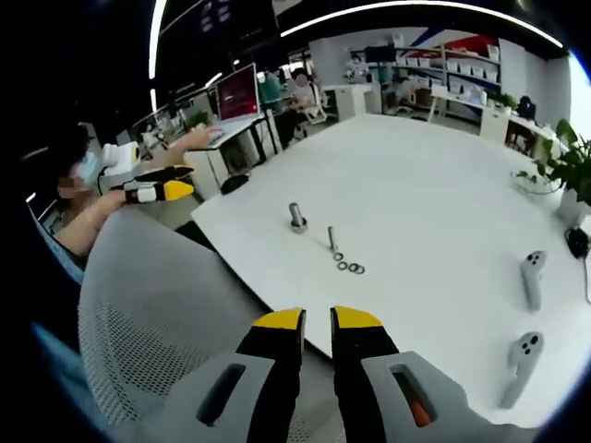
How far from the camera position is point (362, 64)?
147.51 inches

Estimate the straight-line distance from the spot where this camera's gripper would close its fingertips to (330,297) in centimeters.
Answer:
19.0

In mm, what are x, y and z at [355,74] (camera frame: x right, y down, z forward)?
(1295, -4045, 4084)

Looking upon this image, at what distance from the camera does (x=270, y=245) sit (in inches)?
16.58

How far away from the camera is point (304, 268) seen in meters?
0.358

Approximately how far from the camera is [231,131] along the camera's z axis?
2.245ft

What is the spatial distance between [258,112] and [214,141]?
21.4 centimetres

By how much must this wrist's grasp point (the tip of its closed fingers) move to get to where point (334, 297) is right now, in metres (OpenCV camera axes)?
(0.033, 0.067, 0.174)

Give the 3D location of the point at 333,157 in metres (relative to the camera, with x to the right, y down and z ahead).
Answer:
(0.096, -0.237, 0.679)

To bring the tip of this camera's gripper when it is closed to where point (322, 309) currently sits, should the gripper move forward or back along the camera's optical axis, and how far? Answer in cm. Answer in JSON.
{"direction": "forward", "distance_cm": 16.2}

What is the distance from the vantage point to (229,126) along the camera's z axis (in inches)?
29.78

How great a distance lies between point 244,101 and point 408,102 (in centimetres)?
431.2

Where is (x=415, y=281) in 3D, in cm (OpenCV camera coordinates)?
(18.2, 9.9, 28.5)

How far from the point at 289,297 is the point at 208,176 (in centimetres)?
213.8

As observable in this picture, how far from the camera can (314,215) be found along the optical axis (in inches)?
18.20

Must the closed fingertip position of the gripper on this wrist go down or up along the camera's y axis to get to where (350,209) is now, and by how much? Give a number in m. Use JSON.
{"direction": "up", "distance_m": 0.085}

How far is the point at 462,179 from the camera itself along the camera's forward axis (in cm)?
44.8

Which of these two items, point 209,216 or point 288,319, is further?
point 209,216

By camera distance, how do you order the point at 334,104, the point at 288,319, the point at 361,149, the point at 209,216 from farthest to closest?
the point at 334,104
the point at 361,149
the point at 209,216
the point at 288,319

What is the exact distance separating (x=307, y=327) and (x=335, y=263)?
0.128m

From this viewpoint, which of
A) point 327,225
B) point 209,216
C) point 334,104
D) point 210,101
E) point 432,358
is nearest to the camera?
point 432,358

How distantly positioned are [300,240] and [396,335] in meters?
0.266

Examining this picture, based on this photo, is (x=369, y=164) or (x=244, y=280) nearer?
(x=244, y=280)

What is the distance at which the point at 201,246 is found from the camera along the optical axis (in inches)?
16.63

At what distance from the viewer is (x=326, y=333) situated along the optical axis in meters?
0.258

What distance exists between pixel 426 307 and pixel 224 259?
0.423 meters

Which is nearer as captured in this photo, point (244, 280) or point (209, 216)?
point (244, 280)
